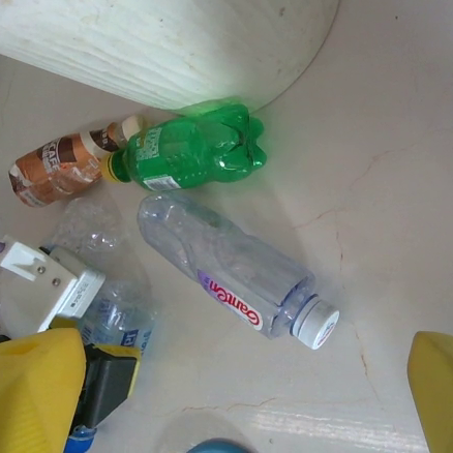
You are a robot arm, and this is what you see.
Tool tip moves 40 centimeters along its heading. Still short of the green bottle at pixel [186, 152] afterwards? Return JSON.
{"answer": false}

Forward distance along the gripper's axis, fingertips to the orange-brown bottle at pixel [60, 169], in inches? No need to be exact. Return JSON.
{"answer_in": 12}

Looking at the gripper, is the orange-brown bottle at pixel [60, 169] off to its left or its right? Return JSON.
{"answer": "left"}

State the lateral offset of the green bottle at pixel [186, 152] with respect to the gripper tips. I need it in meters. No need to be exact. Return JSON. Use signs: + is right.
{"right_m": -0.05}

